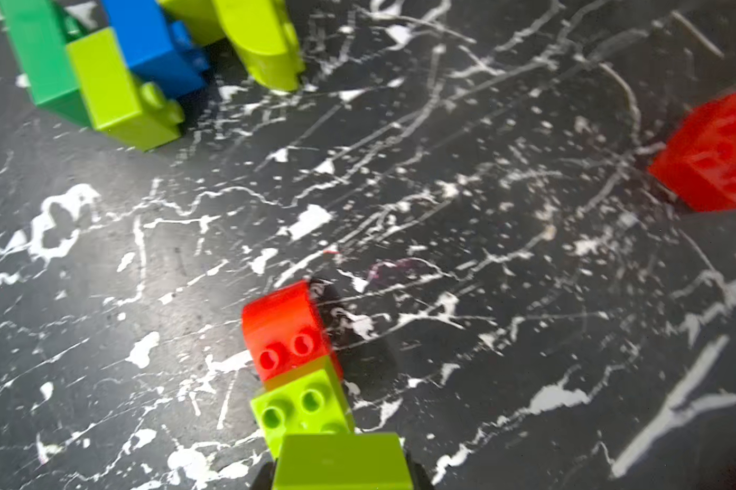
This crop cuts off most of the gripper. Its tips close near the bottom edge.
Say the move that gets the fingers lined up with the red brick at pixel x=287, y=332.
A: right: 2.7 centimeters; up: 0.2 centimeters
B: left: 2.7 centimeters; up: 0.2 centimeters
B

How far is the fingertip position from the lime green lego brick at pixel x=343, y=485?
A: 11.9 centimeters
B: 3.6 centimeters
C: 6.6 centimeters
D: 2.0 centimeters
D

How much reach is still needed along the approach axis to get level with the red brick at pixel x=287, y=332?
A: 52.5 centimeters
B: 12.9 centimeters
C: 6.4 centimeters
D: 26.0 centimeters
C

